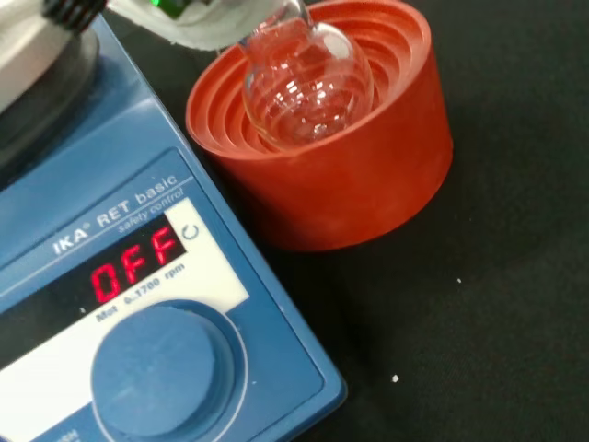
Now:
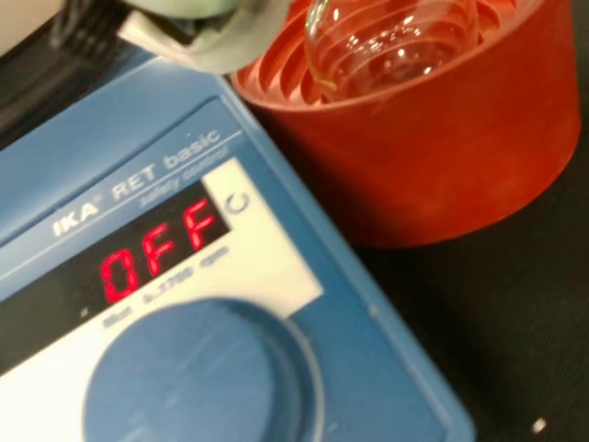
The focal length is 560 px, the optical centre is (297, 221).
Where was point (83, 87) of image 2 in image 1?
[64, 125]
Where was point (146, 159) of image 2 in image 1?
[122, 196]
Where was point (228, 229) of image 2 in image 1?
[184, 251]
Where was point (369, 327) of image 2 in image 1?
[278, 319]
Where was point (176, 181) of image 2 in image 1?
[145, 214]
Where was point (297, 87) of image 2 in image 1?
[238, 127]
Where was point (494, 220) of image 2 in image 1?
[382, 233]
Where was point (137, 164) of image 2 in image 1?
[115, 199]
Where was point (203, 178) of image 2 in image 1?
[165, 212]
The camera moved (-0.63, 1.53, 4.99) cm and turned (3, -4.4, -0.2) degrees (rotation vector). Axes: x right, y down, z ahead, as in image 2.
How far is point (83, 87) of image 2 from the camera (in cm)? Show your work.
Same point in image 1: (64, 125)
Lens distortion: small
Without the rotation = (64, 125) rotated by (-3, 4.4, 0.2) degrees = (115, 157)
Parallax in y = 157 - 87 = 70 px
Pixels from centre = 157 - 221 = -64 px
Depth = (focal length × move down - pixels from centre × move ahead) / parallax = (560 × 1.53 - (-64) × 4.99) / 70 = (856.8 - (-319.36)) / 70 = 1176.16 / 70 = 16.8 cm
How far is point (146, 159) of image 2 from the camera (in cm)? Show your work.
Same point in image 1: (122, 196)
Lens distortion: small
Without the rotation = (122, 196) rotated by (-3, 4.4, 0.2) degrees = (168, 225)
Parallax in y = 225 - 159 = 66 px
Pixels from centre = 225 - 221 = 4 px
Depth = (focal length × move down - pixels from centre × move ahead) / parallax = (560 × 1.53 - 4 × 4.99) / 66 = (856.8 - 19.96) / 66 = 836.84 / 66 = 12.7 cm
